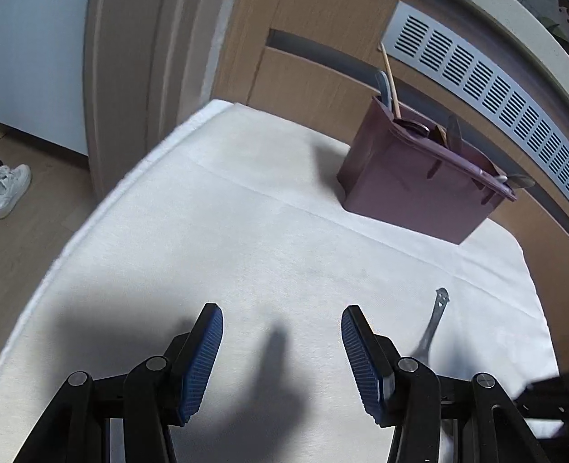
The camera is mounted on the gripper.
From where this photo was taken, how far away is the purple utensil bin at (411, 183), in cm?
~24.5 cm

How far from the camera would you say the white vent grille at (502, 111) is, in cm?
~29.2 cm

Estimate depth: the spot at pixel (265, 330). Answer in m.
~0.167 m

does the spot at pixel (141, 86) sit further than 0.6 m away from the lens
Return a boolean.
false

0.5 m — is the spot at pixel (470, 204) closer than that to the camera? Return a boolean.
true

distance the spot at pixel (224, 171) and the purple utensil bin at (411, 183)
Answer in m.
~0.179 m

